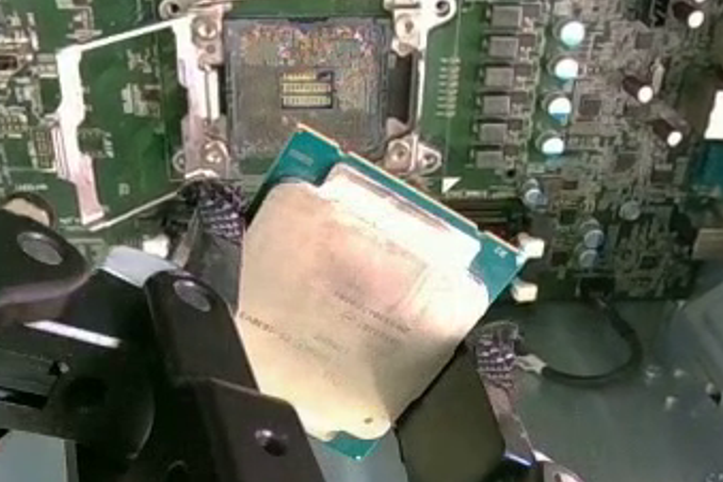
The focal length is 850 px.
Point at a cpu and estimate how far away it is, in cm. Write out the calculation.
Location: (355, 316)
Edges: (243, 239), (448, 362)
Span in the image = sqrt((448 - 243)**2 + (362 - 239)**2) = 239 px
Physical span ~ 4.1 cm
Depth = focal length * physical span / span in the image = 850 * 4.1 / 239 = 14.6 cm
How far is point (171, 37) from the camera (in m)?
0.30
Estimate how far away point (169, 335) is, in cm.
10.2
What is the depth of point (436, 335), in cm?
14.5
